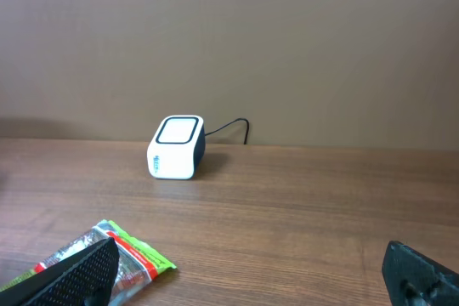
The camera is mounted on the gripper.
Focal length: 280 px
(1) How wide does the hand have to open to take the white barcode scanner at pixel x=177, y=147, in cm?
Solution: About 10 cm
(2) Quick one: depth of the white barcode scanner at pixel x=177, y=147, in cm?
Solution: About 50 cm
